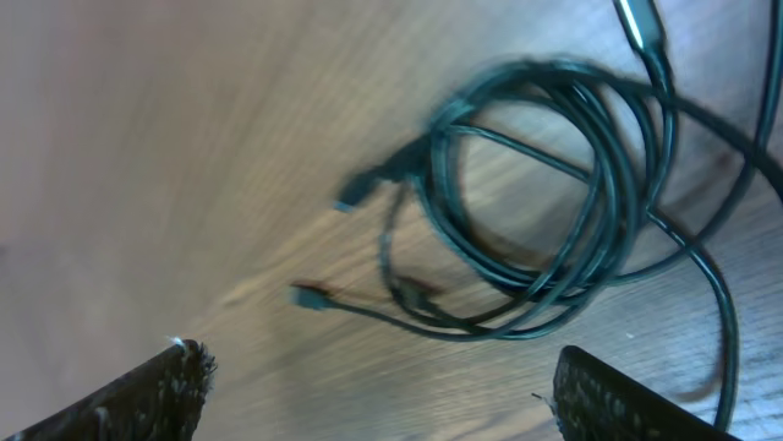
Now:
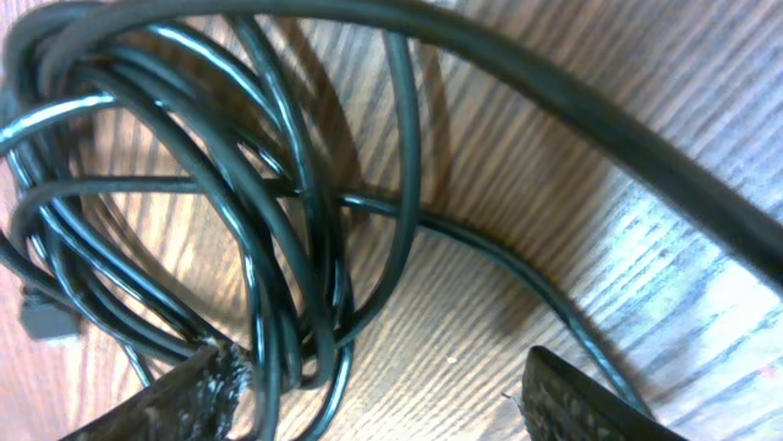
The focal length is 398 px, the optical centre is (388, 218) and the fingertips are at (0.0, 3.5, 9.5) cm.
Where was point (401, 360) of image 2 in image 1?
[592, 323]
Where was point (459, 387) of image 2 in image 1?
[620, 357]
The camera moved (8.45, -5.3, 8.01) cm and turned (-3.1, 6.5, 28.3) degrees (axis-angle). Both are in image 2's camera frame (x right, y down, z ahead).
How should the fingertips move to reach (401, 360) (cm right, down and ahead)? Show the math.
In image 1: (592, 323)
Lens distortion: small
With the camera's turn undone = (592, 323) rotated by (3.1, -6.5, -28.3) degrees = (557, 204)
Shift in x = 557 - 401 = 156 px
Pixels from centre = 557 - 388 = 169 px
Depth = (focal length * move right - pixels from centre * move ahead) / shift = (398 * 8.45 - 169 * 8.01) / 156 = (3363.1 - 1353.69) / 156 = 2009.41 / 156 = 12.9 cm
Right of the camera = (x - centre x) * depth / focal length = (401 - 388) * 12.9 / 398 = 0.4 cm
Down from the camera = (y - centre y) * depth / focal length = (360 - 218) * 12.9 / 398 = 4.6 cm
Offset = (right, down, depth) - fingertips = (0.4, 4.6, 12.9) - (0.0, 3.5, 9.5) = (0.4, 1.1, 3.4) cm
If I closed now, would that point be between the fingertips? no
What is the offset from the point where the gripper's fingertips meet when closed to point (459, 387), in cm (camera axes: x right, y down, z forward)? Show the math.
In image 1: (620, 357)
Lens distortion: small
With the camera's turn undone = (620, 357) rotated by (3.1, -6.5, -28.3) degrees = (592, 220)
Shift in y = 220 - 387 = -167 px
Pixels from centre = 220 - 218 = 2 px
Depth = (focal length * move down - pixels from centre * move ahead) / shift = (398 * (-5.3) - 2 * 8.01) / (-167) = (-2109.4 - 16.02) / (-167) = -2125.42 / (-167) = 12.7 cm
Right of the camera = (x - centre x) * depth / focal length = (459 - 388) * 12.7 / 398 = 2.3 cm
Down from the camera = (y - centre y) * depth / focal length = (387 - 218) * 12.7 / 398 = 5.4 cm
Offset = (right, down, depth) - fingertips = (2.3, 5.4, 12.7) - (0.0, 3.5, 9.5) = (2.3, 1.9, 3.2) cm
If I closed now, would that point be between the fingertips? no
